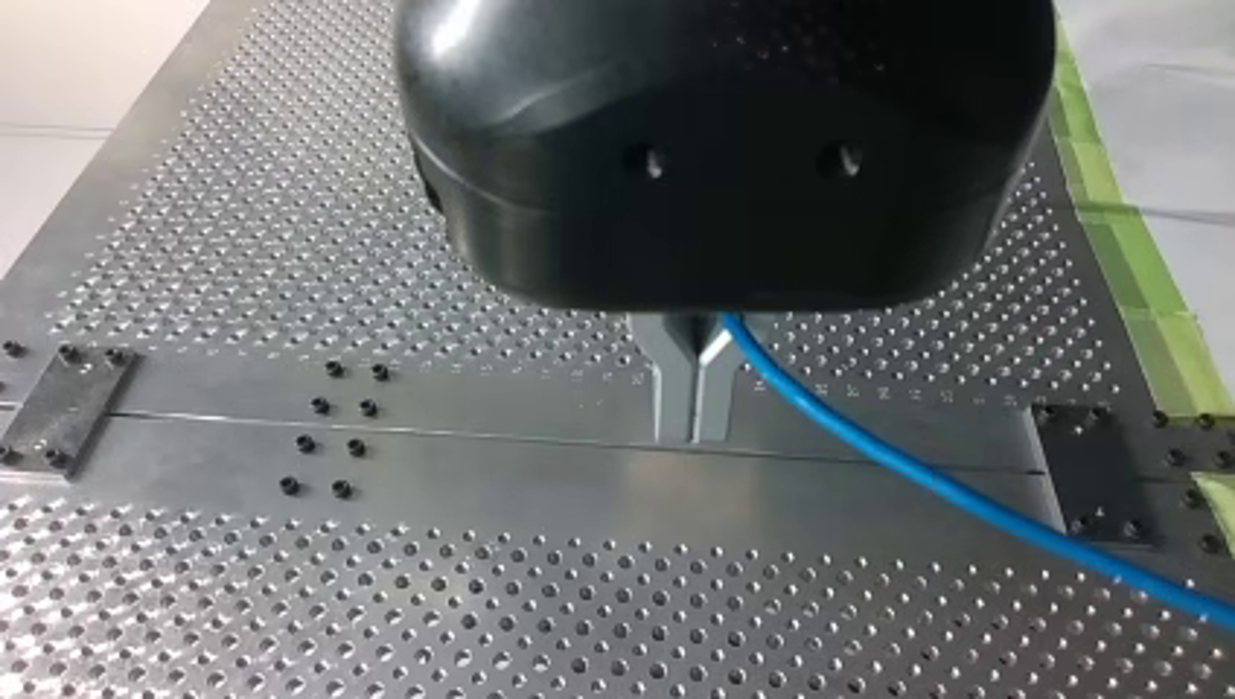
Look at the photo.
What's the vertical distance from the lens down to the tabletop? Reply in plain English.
The camera is at 43.9 cm.
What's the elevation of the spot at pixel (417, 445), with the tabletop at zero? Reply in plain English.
It's 0.0 cm up.
